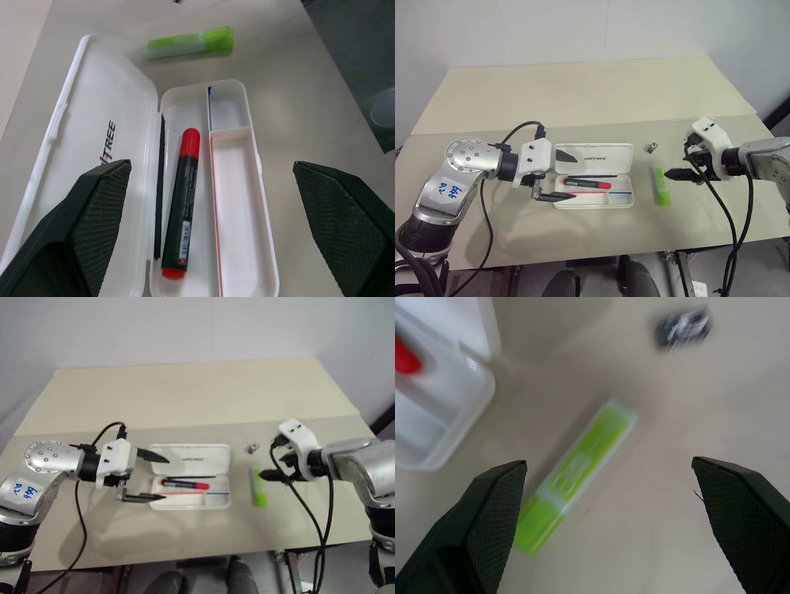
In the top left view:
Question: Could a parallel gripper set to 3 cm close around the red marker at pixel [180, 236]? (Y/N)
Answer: Y

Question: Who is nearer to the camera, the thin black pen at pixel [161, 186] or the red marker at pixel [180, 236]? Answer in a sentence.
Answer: Weighing the thin black pen at pixel [161, 186] against the red marker at pixel [180, 236] for camera distance, the nearer is the red marker.

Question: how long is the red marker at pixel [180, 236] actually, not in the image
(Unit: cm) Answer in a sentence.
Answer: The longest visible dimension of the red marker at pixel [180, 236] is 11.7 cm.

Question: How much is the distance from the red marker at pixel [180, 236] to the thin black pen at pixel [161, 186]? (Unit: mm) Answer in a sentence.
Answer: The estimated distance from the thin black pen at pixel [161, 186] to the red marker at pixel [180, 236] is 51 mm.

